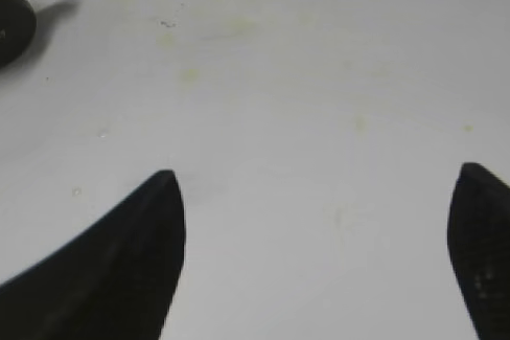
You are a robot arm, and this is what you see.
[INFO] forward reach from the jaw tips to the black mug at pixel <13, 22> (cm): 28.8
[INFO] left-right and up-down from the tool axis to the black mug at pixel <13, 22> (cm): left: 22.7 / down: 3.5
